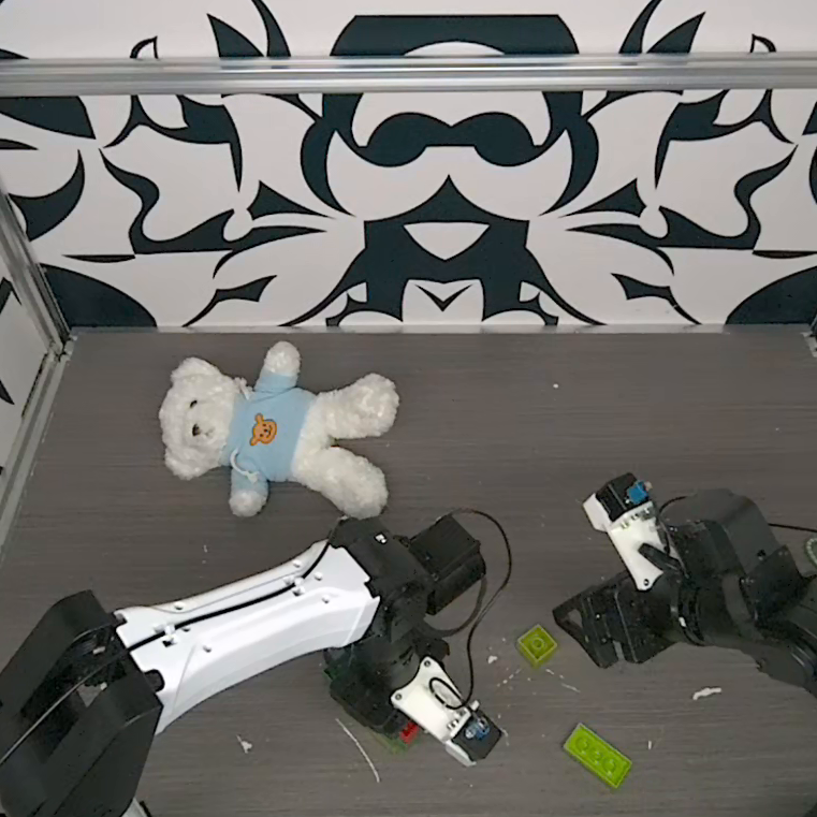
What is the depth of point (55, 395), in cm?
119.0
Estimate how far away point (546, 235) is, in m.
1.154
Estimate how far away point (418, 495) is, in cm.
102.0
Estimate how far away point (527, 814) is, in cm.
81.3
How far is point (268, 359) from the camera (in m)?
1.025
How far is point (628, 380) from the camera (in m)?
1.214
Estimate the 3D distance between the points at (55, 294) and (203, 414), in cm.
39.6
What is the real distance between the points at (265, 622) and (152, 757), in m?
0.101
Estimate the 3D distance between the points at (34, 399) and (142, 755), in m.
0.898
